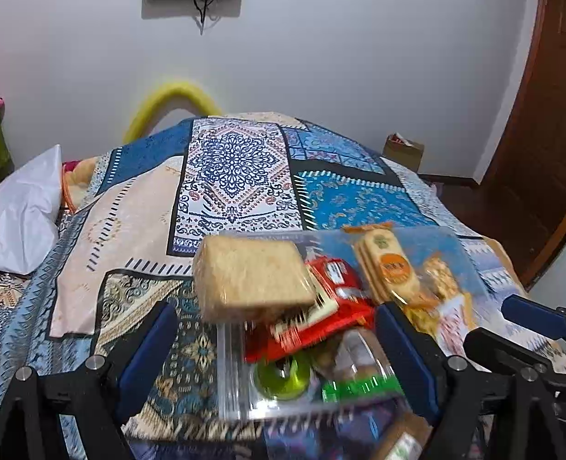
[INFO] the red packet @ column 323, row 311 z-depth: 190 mm
[INFO] the orange label @ column 389, row 265 or the wrapped square cracker pack @ column 251, row 276 farther away: the orange label
[INFO] Distance (the red packet @ column 323, row 311, the orange label @ column 389, row 265): 74 mm
